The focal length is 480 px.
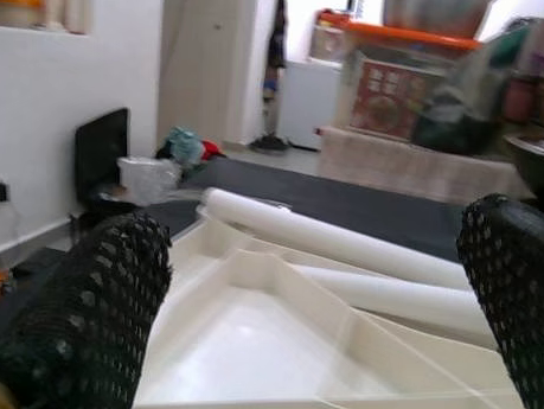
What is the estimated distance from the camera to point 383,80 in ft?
3.827

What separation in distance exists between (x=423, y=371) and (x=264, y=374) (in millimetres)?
99

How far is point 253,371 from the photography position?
0.993 feet

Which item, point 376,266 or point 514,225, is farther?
point 376,266

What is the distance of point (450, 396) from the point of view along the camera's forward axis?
0.263 m

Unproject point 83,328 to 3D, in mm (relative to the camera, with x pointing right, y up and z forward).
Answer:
(-26, -17, 66)

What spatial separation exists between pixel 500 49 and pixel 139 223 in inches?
47.33

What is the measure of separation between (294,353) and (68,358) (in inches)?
10.95

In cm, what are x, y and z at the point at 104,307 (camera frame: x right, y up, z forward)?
(-2.5, -1.6, 7.3)

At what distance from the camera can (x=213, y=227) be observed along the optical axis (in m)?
0.452

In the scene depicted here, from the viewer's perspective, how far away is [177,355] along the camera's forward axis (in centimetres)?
30.7

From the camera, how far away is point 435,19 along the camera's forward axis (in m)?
1.156

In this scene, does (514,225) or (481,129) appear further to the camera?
(481,129)

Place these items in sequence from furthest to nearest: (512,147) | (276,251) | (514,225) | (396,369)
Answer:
(512,147) > (276,251) > (396,369) > (514,225)

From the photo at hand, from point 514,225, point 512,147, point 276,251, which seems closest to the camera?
point 514,225

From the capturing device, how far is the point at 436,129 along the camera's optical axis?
3.732 ft

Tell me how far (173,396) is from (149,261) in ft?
0.674

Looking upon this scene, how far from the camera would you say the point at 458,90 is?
1.110 meters

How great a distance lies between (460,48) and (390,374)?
1.007 metres

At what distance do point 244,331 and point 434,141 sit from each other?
93.4 centimetres

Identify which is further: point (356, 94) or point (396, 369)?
point (356, 94)

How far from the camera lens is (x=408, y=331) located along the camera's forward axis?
333mm

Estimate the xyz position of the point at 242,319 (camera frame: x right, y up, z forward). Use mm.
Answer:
(-22, -86, 359)
